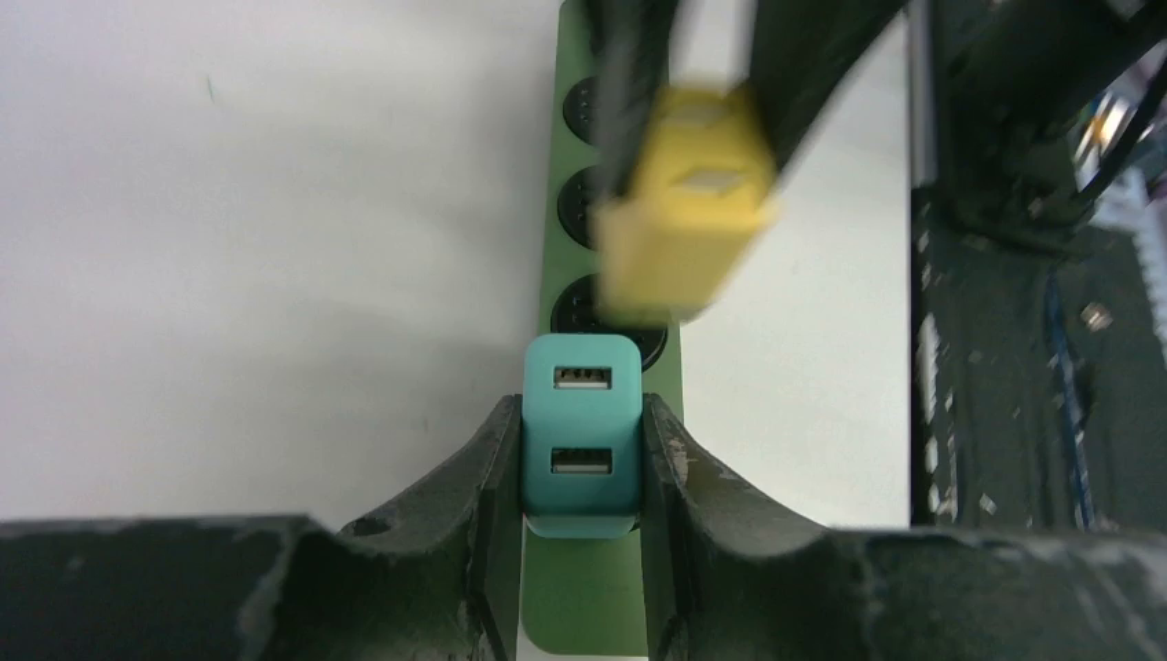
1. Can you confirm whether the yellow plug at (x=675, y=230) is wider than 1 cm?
yep
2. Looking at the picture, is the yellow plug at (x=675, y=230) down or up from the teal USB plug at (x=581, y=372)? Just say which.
up
